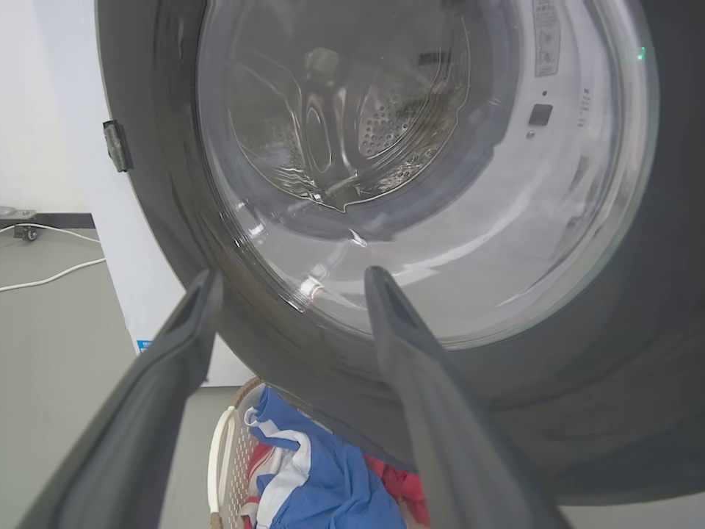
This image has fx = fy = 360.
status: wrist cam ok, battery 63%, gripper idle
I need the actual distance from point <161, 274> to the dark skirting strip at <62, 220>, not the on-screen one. approximately 81 cm
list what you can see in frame washer, round glass door, metal drum, laundry basket, clothes, white cable, gripper fingers
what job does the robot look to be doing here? Looks like it's handling laundry at a front-load washing machine.
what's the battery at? 63%
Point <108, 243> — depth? approximately 41 cm
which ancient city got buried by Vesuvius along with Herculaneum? Pompeii
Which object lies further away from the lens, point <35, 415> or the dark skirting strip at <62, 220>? the dark skirting strip at <62, 220>
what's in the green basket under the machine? basket is beige, not green; it has clothes in it
